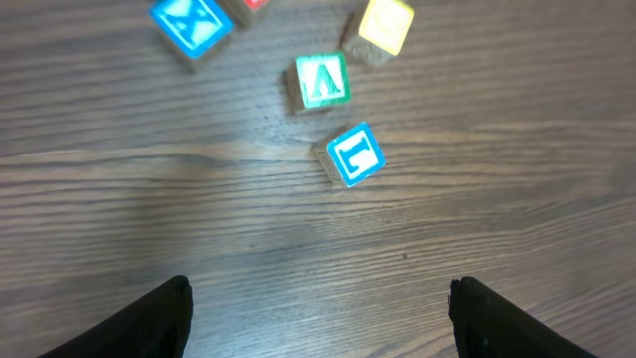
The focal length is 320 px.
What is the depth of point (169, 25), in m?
0.163
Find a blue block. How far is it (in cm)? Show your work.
Location: (354, 150)
Endpoints: (344, 132), (367, 176)
Span in the image = √((367 − 344)² + (176 − 132)²) = 50 px
Actual span ≈ 3.1 cm
Distance from the camera = focal length × actual span / span in the image = 320 × 3.1 / 50 = 19.8 cm
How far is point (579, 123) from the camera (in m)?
0.289
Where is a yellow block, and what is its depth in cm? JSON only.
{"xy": [388, 19], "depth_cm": 19.6}
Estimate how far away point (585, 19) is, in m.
0.281
